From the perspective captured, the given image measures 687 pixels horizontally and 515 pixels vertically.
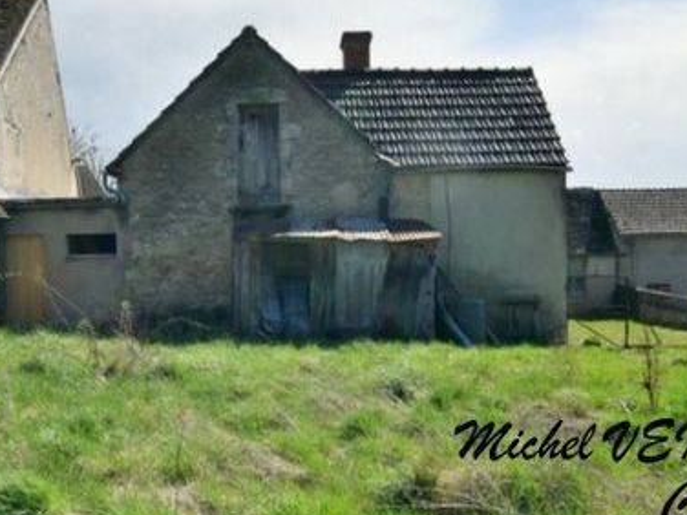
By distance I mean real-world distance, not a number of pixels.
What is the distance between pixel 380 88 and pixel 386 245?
167 inches

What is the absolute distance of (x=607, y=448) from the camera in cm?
828

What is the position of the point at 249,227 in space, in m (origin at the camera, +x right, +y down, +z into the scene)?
(-1.78, -0.57, 17.62)

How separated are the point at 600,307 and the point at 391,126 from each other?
15.3 m

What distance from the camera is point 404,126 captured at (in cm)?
1883

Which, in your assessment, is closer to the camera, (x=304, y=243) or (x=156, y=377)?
(x=156, y=377)

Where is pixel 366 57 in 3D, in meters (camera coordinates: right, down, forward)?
(0.49, -4.43, 20.85)

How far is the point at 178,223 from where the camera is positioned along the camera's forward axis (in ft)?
57.6

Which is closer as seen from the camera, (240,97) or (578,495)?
(578,495)

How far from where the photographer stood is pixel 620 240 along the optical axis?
3262 cm

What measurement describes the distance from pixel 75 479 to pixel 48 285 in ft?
38.7

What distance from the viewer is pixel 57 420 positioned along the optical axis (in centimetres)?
816

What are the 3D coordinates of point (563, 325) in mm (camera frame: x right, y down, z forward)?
(4200, 1306, 18691)

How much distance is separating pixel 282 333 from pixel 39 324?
179 inches

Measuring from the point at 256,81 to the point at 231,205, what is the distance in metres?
2.39

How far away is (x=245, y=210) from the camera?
17.6 metres

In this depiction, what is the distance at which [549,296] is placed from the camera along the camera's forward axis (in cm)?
1867

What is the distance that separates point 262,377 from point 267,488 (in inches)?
165

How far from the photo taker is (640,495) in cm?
673

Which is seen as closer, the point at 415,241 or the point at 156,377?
the point at 156,377

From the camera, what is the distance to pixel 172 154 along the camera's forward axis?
17.5 meters

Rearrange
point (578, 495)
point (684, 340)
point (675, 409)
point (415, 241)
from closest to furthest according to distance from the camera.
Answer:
1. point (578, 495)
2. point (675, 409)
3. point (415, 241)
4. point (684, 340)

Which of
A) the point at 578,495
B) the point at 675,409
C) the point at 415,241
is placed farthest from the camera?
the point at 415,241
